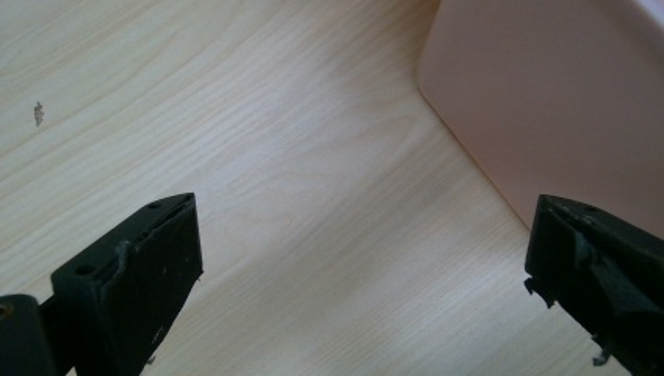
What's the depth to the surface at (108, 85)? In centimeters, please. No need to be exact.
22

I'd like the distance from the camera to the surface at (223, 88). In centimeters, please. No need to be exact.
21

Tell me the distance between the camera and the surface at (168, 165). In centimeters, please. No need to be exact.
21

Okay, the surface at (633, 243) versus the surface at (368, 312): which one's closer to the camera?
surface at (633, 243)

how far is it the surface at (633, 243) to the surface at (168, 165)
In centimeters, please. No need to be exact.
21

Distance between the surface at (368, 312) and the surface at (249, 43) please
In centimeters, please. No need to be exact.
18

Please tell me the depth of the surface at (210, 168) as seen from the camera. In centimeters, please. No need to be exact.
21

